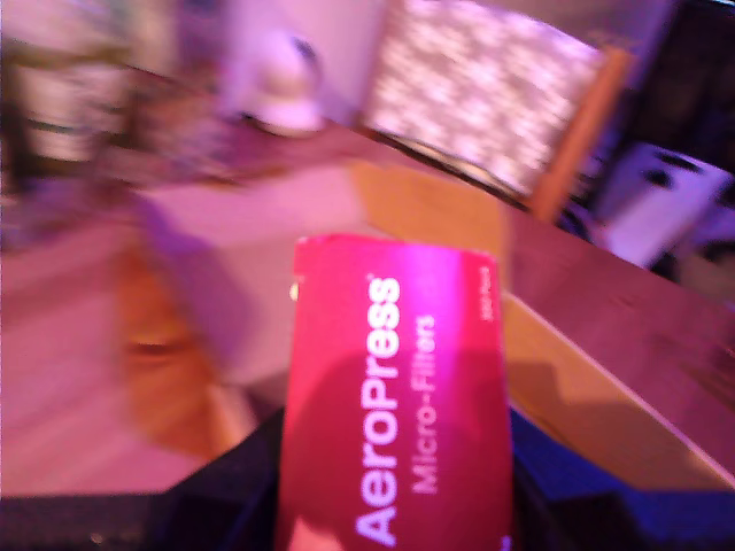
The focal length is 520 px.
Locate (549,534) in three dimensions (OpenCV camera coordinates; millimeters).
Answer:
(25, 35, 72)

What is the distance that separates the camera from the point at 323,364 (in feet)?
0.265

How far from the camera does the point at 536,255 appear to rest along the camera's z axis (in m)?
0.519

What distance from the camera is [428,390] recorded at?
0.079 m

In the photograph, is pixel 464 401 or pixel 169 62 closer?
pixel 464 401

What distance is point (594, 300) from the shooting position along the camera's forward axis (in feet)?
1.538

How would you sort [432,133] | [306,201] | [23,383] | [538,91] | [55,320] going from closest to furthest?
[23,383], [55,320], [306,201], [538,91], [432,133]

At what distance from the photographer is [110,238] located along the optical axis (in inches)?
17.95

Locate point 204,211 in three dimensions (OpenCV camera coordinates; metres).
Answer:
(-0.143, -0.059, 0.447)

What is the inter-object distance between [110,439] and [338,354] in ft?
0.910

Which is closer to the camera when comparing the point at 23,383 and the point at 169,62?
the point at 23,383

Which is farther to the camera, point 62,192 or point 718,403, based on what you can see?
point 62,192

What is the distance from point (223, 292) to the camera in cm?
36.1

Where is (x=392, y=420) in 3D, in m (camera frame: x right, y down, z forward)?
(0.003, 0.021, 0.076)

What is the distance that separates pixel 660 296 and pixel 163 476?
1.454 feet

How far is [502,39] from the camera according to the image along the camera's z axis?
638mm

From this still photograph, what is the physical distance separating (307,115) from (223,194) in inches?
10.38

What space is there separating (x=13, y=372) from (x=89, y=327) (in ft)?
0.176

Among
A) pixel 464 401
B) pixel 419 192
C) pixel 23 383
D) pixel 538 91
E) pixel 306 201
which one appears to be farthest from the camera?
pixel 538 91

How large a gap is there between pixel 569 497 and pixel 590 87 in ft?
2.094

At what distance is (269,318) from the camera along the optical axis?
1.072 feet

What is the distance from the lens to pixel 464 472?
0.248 ft

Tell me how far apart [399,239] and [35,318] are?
0.943 ft
